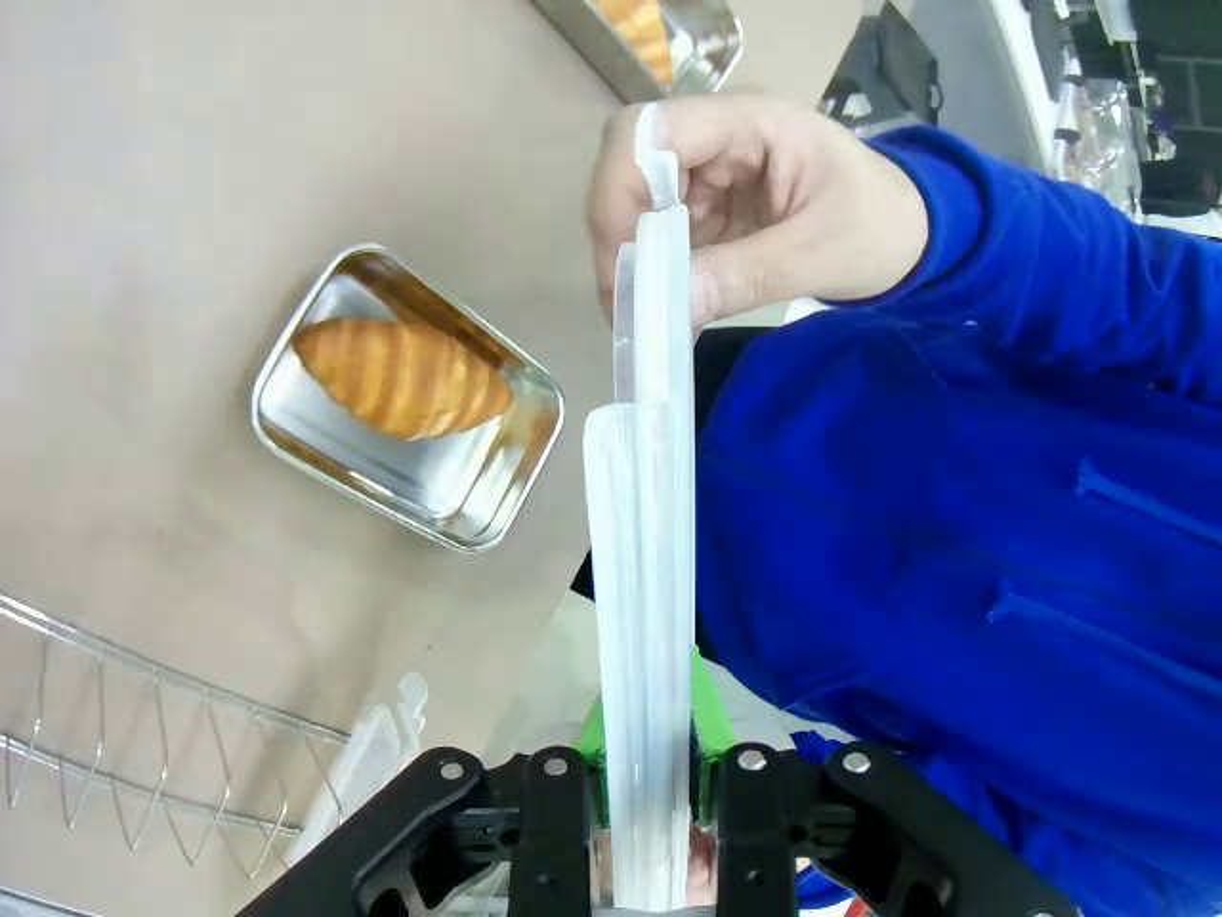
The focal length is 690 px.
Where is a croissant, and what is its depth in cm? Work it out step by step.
Pixel: (405, 377)
Edges: (367, 423), (432, 326)
Size in pixels = sqrt((432 - 367)**2 + (423 - 326)**2) = 117 px
Physical size ~ 7.0 cm
Depth = focal length * physical size / size in pixels = 690 * 7.0 / 117 = 41.3 cm
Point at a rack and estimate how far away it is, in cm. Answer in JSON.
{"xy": [100, 717], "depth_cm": 32.5}
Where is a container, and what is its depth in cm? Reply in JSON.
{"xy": [455, 488], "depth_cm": 46.7}
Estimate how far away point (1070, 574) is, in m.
0.350
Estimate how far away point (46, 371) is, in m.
0.284
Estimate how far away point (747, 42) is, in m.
0.580
